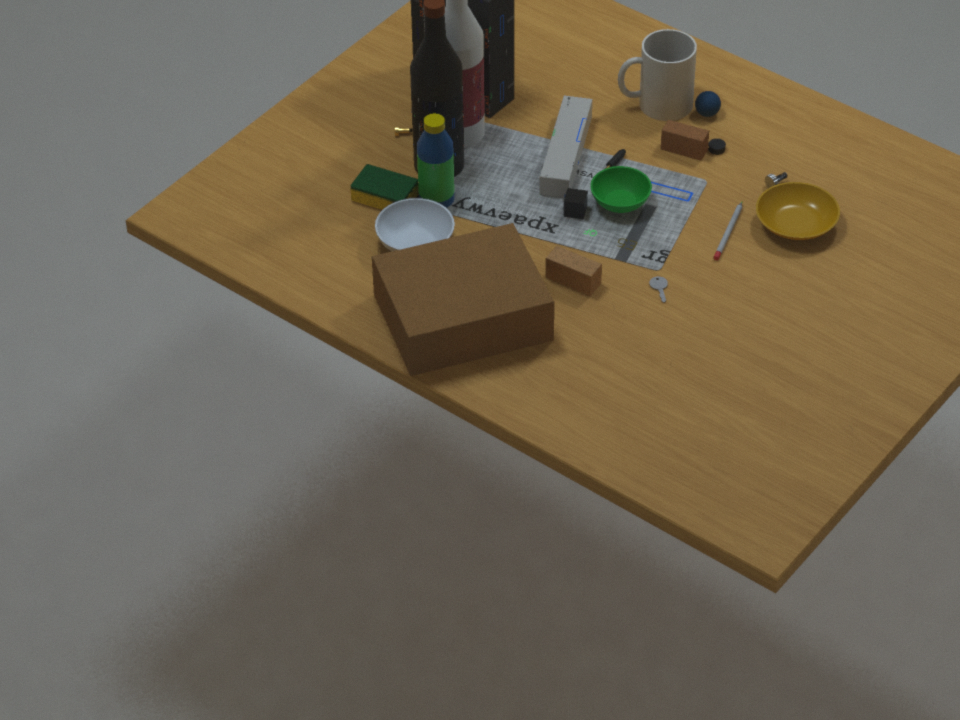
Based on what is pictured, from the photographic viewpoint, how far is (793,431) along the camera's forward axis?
130.81 inches

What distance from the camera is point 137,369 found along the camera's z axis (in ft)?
15.429

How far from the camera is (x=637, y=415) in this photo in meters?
3.347

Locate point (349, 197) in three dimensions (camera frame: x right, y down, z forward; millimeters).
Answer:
(-194, -241, 3668)

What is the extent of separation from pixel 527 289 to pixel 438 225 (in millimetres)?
250

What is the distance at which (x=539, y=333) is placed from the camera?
343.0cm

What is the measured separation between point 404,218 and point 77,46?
200.7cm

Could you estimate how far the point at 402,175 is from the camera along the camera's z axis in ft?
11.994

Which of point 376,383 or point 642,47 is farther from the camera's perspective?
point 376,383

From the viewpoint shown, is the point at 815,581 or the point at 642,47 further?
the point at 815,581

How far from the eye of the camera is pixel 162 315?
4806 millimetres

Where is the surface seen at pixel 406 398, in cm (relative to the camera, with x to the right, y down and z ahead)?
(-13.8, 7.2, 464.0)

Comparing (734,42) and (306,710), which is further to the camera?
(734,42)

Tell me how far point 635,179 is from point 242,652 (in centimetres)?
114.3

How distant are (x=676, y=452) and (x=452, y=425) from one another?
132.9 cm

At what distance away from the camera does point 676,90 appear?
374.4 cm

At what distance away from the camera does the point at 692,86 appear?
12.354 feet
